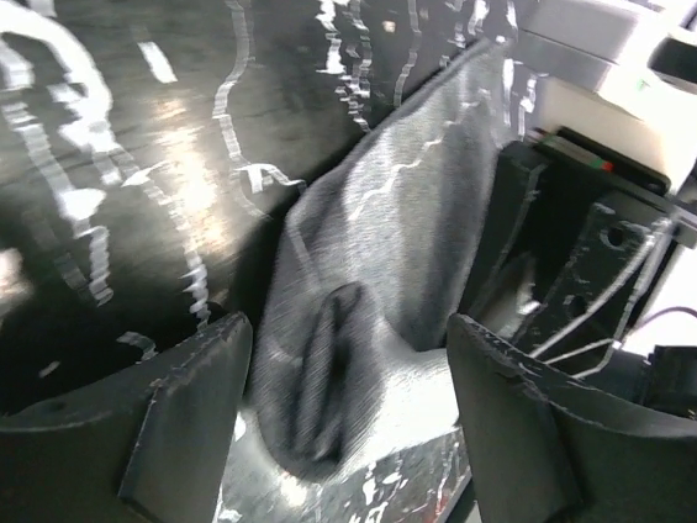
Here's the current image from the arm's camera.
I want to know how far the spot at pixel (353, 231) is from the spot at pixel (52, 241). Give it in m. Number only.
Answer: 0.104
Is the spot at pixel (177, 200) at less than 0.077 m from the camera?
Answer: Nope
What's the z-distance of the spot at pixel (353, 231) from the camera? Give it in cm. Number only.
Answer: 18.6
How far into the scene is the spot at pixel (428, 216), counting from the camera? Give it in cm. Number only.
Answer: 23.5
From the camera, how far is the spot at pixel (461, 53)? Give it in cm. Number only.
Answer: 23.5
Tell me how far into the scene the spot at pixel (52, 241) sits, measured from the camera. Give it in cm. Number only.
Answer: 10.7
